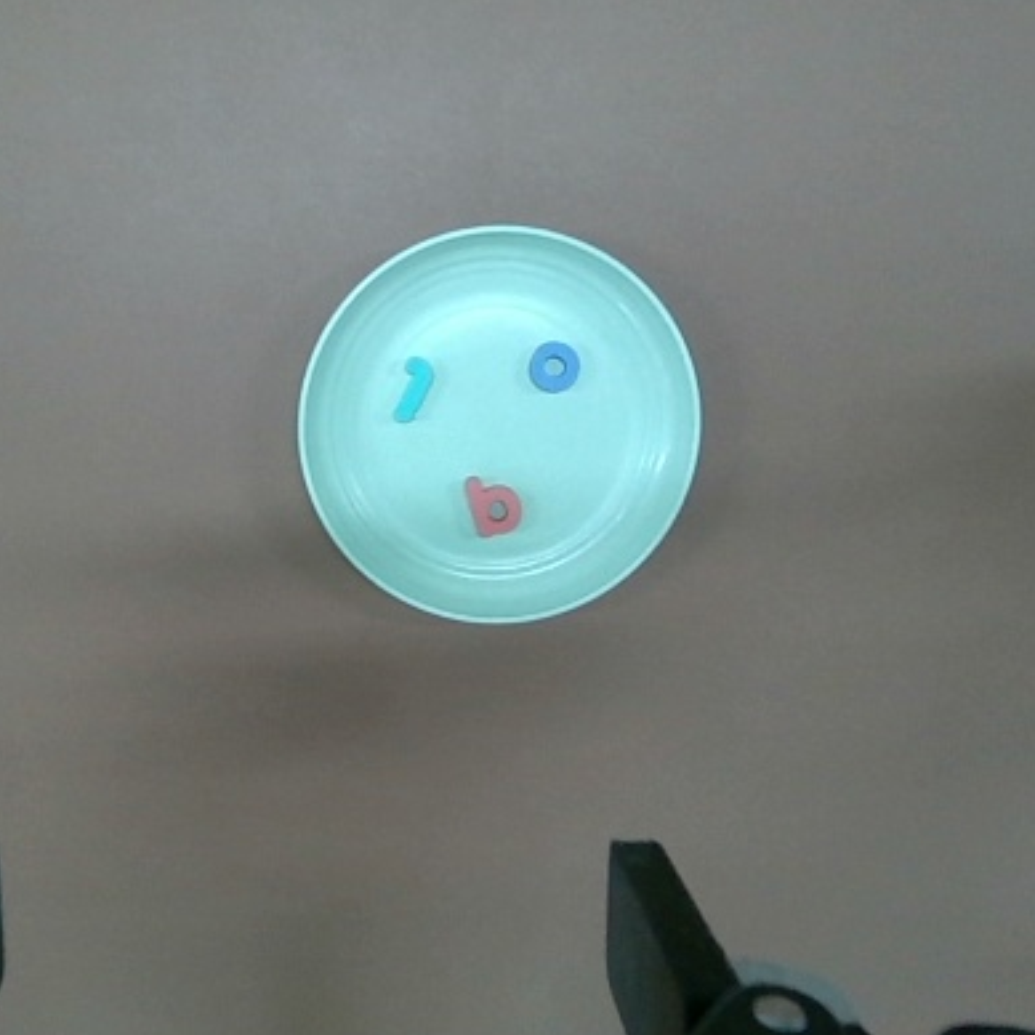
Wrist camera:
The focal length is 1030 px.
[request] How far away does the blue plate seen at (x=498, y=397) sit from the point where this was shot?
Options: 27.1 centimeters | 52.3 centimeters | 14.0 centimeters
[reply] 52.3 centimeters
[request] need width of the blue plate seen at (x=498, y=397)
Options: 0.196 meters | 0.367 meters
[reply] 0.196 meters
